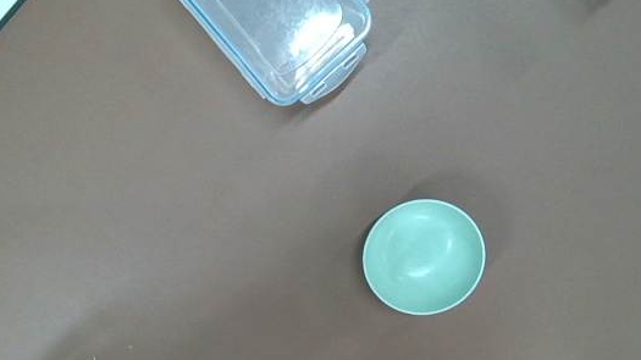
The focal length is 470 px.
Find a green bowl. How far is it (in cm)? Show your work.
Position in the image: (423, 256)
Endpoints: (381, 300), (467, 214)
Apparent span = √((467 − 381)² + (300 − 214)²) = 122 px
Actual span ≈ 13.7 cm
Depth = focal length × actual span ÷ apparent span = 470 × 13.7 ÷ 122 = 52.8 cm
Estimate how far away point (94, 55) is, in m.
0.548
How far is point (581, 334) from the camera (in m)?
0.578
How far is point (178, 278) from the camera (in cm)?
60.9
